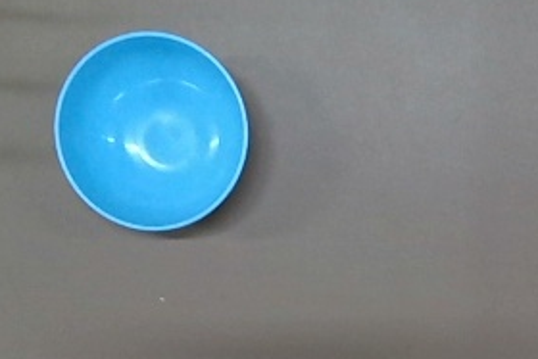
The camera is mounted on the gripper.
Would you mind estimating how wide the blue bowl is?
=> 13.3 cm
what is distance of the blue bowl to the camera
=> 55.4 cm
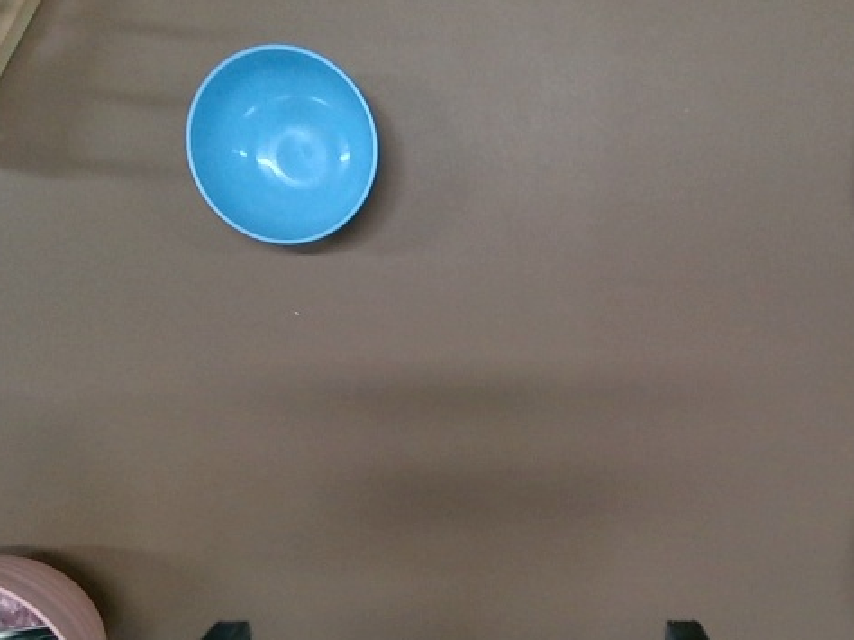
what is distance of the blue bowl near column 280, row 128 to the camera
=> 52.8 cm
